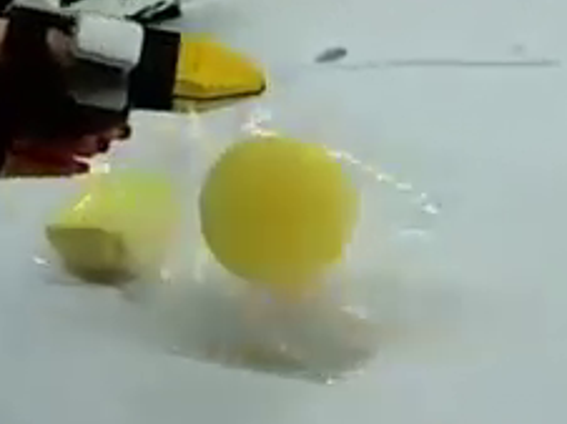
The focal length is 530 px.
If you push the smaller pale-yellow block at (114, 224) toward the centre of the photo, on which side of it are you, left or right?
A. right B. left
B. left
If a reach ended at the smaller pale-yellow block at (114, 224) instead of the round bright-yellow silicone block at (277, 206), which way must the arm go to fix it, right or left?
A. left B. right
B. right
